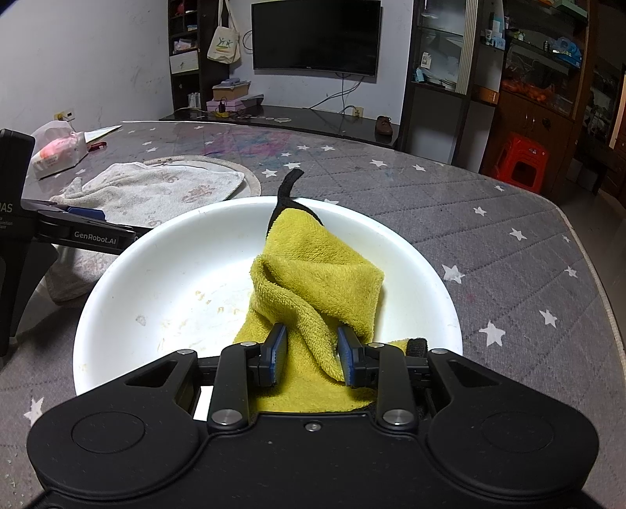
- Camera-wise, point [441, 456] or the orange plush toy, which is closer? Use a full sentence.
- No orange plush toy in view, so I can't say.
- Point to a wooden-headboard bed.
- The camera can't see the wooden-headboard bed from here.
- i need the depth for point [158, 380]
Report lengths in inches. Use a full sentence.
- From the look of it, point [158, 380] is 2.9 inches from the camera.
- Where in the image do you see a white bowl, and how far from the camera (in inches)?
- [164, 274], 7.9 inches
- Work out how far point [523, 165] is from the camera's viewpoint. Report lengths in inches. Use a full sentence.
- The distance between the lens and point [523, 165] is 59.4 inches.
- Does this frame include the yellow cloth? Yes or no?
- yes
